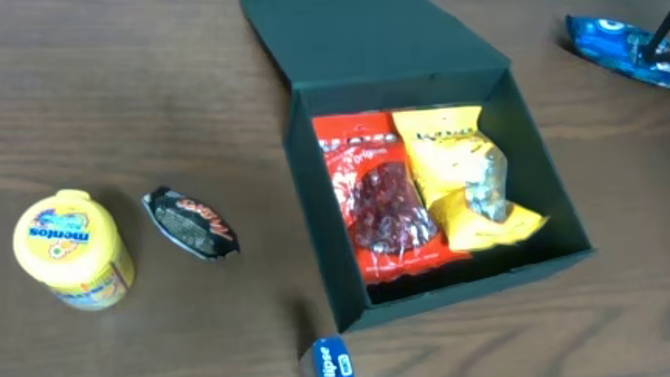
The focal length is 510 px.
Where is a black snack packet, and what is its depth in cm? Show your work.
Position in the image: (188, 222)
Edges: (144, 196), (237, 252)
Span in the image = √((237 − 144)² + (252 − 196)²) = 109 px
True span ≈ 8.4 cm
Depth = focal length × true span ÷ span in the image = 510 × 8.4 ÷ 109 = 39.3 cm
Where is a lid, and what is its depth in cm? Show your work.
Position in the image: (67, 239)
Edges: (30, 274), (99, 205)
Span in the image = √((99 − 30)² + (274 − 205)²) = 98 px
True span ≈ 5.5 cm
Depth = focal length × true span ÷ span in the image = 510 × 5.5 ÷ 98 = 28.6 cm
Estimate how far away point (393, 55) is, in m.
0.437
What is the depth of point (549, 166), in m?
0.416
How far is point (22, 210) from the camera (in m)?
0.383
